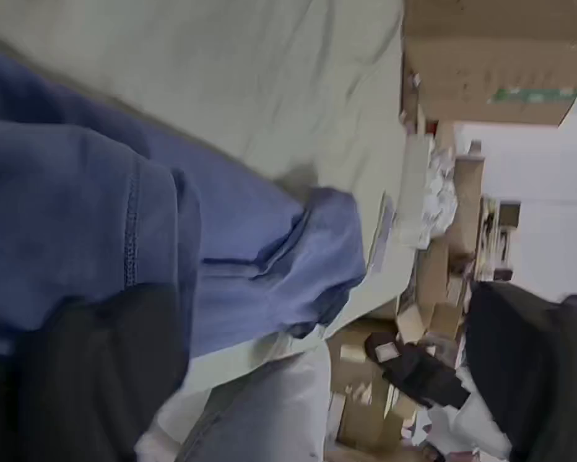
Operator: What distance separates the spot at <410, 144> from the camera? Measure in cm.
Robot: Roughly 87.3 cm.
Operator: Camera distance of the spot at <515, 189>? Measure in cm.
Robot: Close to 248.0 cm.
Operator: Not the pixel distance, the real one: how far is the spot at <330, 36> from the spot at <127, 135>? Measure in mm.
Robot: Approximately 350 mm.
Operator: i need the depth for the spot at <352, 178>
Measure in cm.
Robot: It's 58.6 cm away.
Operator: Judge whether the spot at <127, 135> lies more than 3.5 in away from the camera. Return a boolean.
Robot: True
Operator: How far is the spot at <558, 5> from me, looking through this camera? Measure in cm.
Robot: Maybe 53.0 cm.
